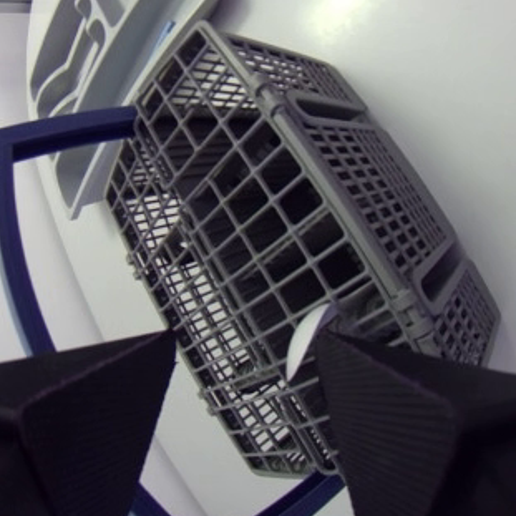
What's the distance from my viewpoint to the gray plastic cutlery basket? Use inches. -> 6.6 inches.
